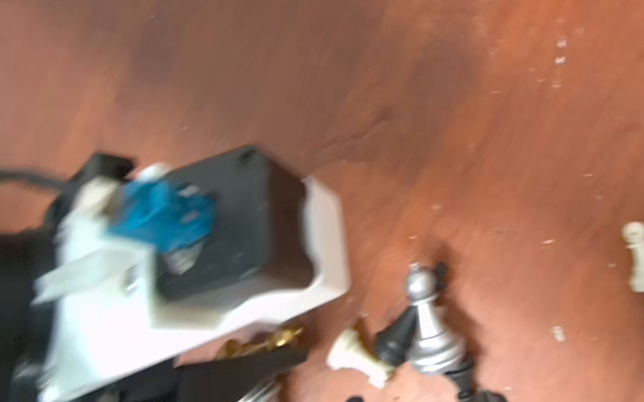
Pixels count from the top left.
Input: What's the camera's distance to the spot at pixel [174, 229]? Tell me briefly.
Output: 0.122 meters or so.
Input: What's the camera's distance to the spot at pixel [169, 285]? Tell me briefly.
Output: 0.128 meters or so.
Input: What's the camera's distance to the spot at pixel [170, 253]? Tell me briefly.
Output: 0.128 meters or so.
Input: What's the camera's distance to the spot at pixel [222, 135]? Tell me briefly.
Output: 0.298 meters or so.
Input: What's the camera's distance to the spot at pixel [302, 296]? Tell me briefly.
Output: 0.138 meters or so.
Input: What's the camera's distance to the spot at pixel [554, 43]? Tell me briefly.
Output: 0.189 meters or so.
